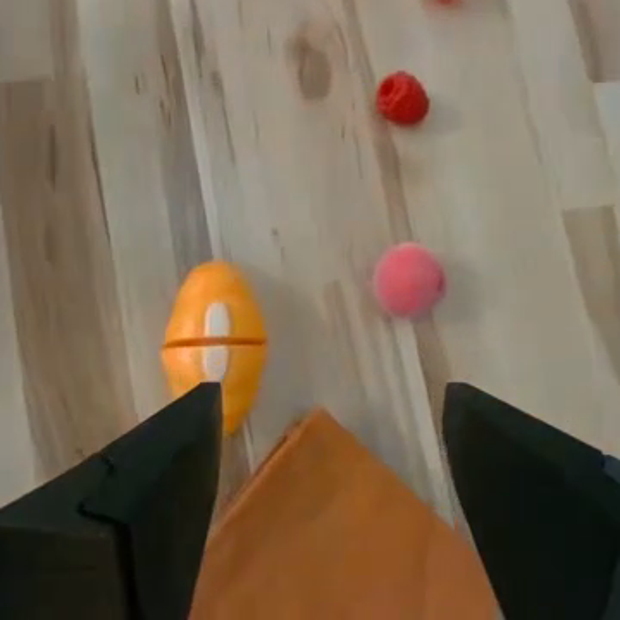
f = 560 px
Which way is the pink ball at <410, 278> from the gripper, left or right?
Right.

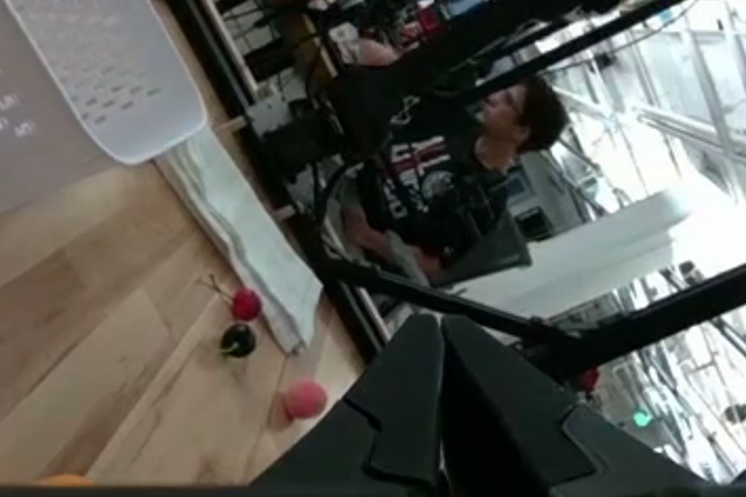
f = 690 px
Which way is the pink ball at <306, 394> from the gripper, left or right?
Left.

